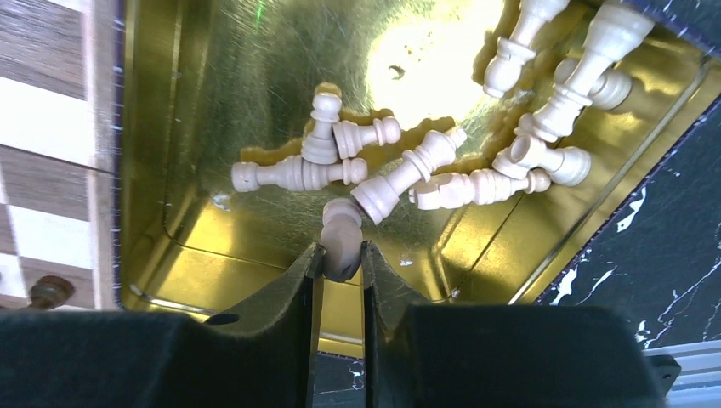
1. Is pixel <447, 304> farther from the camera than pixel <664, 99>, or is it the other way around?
Pixel <664, 99>
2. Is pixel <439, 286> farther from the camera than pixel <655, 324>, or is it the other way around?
Pixel <655, 324>
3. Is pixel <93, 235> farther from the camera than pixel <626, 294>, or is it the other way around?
Pixel <626, 294>
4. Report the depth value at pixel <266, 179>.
Approx. 160 millimeters
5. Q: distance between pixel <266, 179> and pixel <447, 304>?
Approx. 136 millimeters
